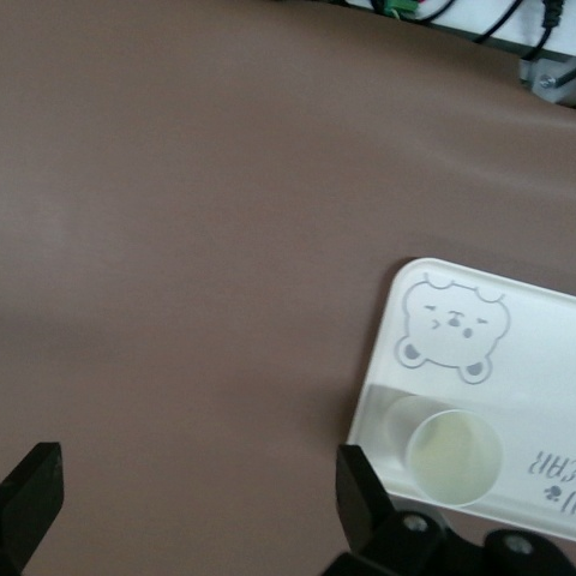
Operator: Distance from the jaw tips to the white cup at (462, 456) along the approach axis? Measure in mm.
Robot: 222
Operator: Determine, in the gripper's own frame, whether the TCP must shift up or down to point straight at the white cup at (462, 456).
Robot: down
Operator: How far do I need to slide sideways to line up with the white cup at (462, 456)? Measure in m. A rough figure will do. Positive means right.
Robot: +0.21
